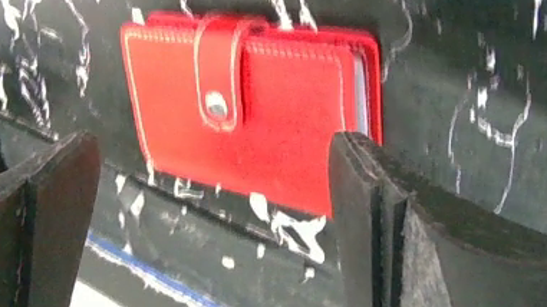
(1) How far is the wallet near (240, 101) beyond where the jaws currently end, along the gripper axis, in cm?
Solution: Estimated 4.1 centimeters.
